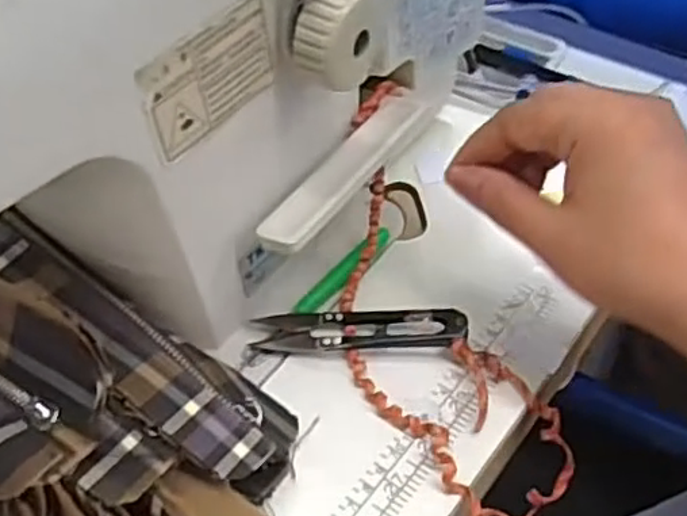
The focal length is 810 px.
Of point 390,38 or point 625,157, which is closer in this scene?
point 625,157

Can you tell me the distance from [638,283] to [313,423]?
154 mm

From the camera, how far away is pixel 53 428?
0.304 meters

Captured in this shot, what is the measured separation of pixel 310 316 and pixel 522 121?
0.456ft

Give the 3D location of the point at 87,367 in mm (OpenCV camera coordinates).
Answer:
(-95, 41, 296)

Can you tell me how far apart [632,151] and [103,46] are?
7.20 inches

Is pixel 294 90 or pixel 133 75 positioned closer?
pixel 133 75

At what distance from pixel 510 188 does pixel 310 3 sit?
107mm

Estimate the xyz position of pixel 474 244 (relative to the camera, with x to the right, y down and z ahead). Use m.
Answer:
(0.069, -0.007, 0.427)

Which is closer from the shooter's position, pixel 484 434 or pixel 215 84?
pixel 215 84

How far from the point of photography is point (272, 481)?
33.9 cm

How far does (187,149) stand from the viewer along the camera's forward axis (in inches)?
12.22

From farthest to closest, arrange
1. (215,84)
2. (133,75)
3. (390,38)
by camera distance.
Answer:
1. (390,38)
2. (215,84)
3. (133,75)

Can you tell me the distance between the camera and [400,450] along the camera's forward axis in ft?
1.143

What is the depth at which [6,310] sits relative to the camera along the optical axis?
322 millimetres

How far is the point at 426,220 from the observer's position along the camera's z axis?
440mm

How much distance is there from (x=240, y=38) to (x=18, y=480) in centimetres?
18.1

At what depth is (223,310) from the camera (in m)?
0.379

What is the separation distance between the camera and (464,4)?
15.99 inches

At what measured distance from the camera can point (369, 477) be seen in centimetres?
34.1

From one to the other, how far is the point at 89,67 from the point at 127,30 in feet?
0.058

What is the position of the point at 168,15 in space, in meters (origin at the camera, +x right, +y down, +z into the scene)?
(-0.058, -0.080, 0.277)

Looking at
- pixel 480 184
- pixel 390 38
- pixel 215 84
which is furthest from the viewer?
pixel 390 38
